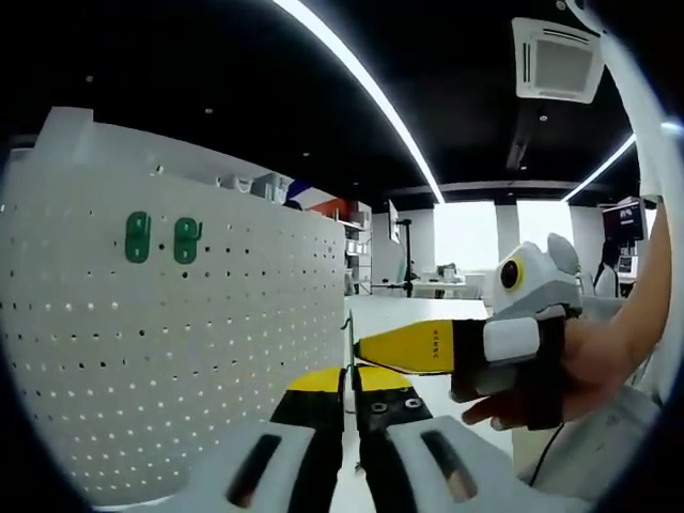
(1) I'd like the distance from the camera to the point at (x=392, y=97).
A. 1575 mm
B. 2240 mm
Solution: B
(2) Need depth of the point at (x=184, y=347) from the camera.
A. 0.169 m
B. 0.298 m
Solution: A
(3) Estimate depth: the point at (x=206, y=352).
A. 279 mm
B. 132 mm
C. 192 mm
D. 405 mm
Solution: C
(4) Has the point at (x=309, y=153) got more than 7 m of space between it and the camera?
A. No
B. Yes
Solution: A
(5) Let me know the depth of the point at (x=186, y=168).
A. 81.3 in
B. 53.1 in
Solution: A
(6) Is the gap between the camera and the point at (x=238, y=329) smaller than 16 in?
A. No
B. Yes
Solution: B
